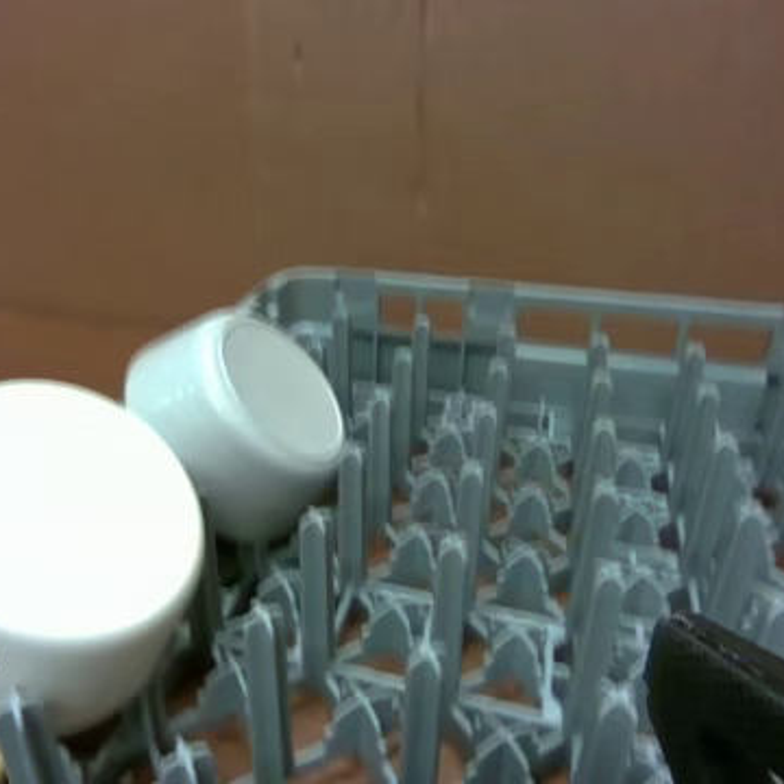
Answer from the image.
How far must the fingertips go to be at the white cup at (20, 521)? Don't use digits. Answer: six inches
